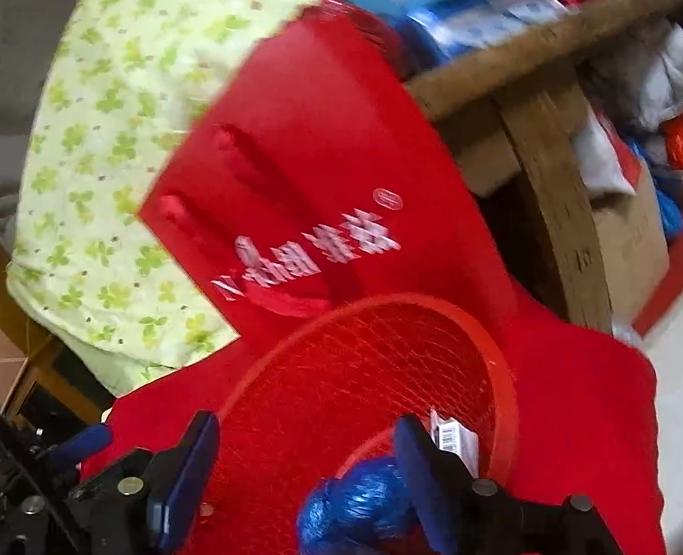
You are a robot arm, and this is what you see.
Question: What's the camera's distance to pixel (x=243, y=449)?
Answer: 10.6 inches

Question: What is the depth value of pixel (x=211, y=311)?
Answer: 38.8 inches

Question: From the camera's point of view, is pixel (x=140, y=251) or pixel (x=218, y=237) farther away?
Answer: pixel (x=140, y=251)

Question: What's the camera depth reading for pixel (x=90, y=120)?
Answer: 35.4 inches

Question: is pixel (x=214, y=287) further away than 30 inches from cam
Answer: no

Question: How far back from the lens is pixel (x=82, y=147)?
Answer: 36.1 inches

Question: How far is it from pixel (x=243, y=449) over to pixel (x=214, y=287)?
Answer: 9.0 inches

